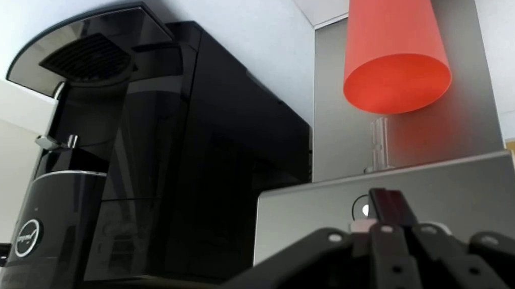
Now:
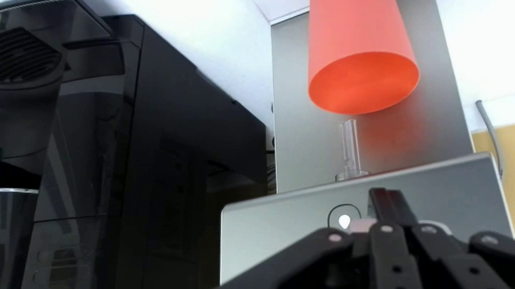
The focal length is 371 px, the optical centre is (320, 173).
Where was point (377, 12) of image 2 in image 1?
[410, 17]
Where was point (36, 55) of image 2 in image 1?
[110, 57]
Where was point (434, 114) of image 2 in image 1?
[467, 115]
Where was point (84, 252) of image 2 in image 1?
[141, 230]
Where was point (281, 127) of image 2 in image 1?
[319, 124]
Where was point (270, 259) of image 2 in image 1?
on the gripper
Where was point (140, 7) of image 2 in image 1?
[198, 14]
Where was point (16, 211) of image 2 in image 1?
[88, 191]
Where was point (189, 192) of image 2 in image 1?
[234, 184]
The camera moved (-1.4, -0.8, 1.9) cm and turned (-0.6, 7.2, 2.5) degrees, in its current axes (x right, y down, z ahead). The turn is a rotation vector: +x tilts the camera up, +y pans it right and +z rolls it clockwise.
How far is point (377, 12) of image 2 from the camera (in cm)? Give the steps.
In image 1: (410, 17)
Lens distortion: small
Without the rotation = (410, 17) rotated by (0.6, -7.2, -2.5) degrees = (355, 13)
Parallax in x = 355 − 377 = -22 px
Pixels from centre = 355 − 320 = 35 px
Depth = (focal length × move right − pixels from centre × move ahead) ÷ parallax = (371 × (-1.4) − 35 × 1.9) ÷ (-22) = (-519.4 − 66.5) ÷ (-22) = -585.9 ÷ (-22) = 26.6 cm
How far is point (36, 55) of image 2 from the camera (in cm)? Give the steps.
In image 1: (110, 57)
Lens distortion: small
Without the rotation = (110, 57) rotated by (0.6, -7.2, -2.5) degrees = (37, 54)
Parallax in x = 37 − 36 = 1 px, too small to triangulate
Depth by eye ≈ 41.0 cm
